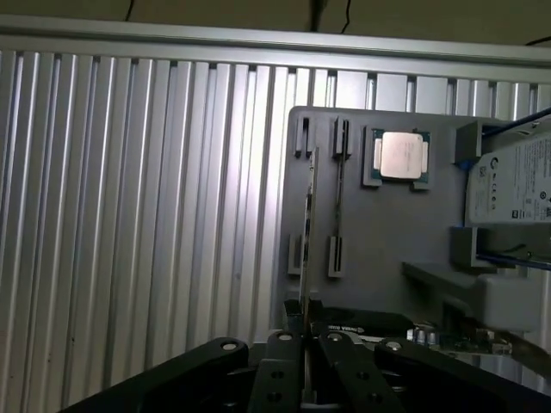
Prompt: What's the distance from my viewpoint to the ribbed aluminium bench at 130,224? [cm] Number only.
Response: 34

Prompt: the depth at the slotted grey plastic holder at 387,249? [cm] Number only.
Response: 32

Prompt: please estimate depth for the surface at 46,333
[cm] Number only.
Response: 33

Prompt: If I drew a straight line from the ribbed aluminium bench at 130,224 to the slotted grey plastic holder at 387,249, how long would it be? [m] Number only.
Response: 0.25

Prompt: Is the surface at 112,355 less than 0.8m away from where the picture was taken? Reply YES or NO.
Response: YES.

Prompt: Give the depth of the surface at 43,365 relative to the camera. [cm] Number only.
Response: 33

